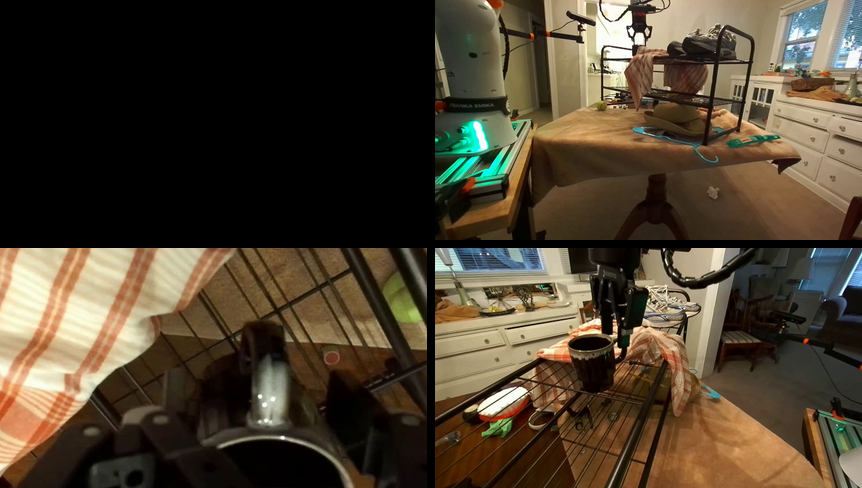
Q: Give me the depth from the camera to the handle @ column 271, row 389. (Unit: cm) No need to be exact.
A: 15 cm from the camera.
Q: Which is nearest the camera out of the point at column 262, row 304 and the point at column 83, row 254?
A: The point at column 83, row 254 is nearer the lens.
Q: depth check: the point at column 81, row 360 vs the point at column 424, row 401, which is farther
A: I think the point at column 424, row 401.
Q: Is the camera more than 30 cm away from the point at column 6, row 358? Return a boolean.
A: false
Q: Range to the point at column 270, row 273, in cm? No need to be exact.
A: Roughly 53 cm from the viewpoint.
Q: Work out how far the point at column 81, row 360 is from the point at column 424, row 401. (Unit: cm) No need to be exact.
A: I'd say 38 cm.
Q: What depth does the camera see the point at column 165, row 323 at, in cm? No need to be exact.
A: Around 57 cm.
